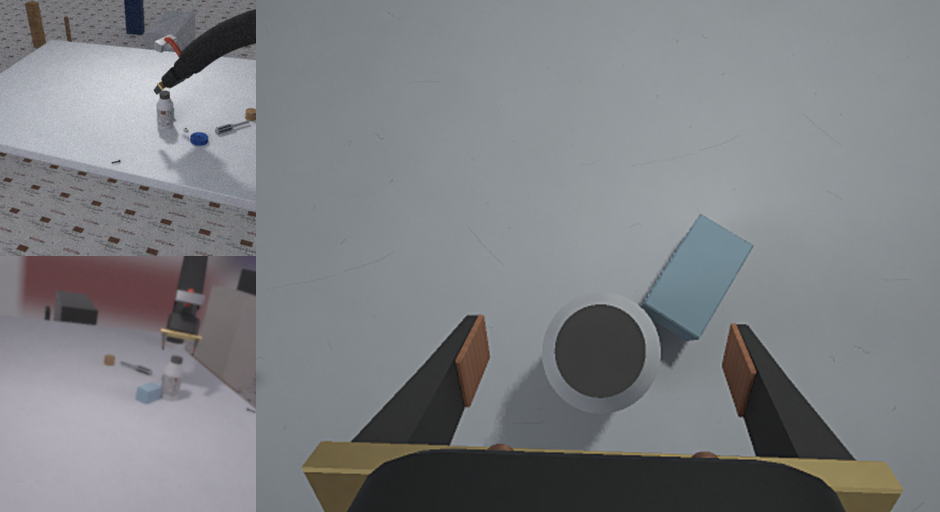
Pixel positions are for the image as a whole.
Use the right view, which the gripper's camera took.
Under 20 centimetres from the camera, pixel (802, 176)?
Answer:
nope
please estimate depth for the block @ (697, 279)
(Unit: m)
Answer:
around 0.211 metres
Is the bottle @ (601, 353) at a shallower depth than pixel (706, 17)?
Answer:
yep
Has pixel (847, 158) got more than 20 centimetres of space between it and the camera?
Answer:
yep
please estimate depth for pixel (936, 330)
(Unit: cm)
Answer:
around 23.6 centimetres
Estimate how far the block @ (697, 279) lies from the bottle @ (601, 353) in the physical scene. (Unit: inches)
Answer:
around 3.9 inches
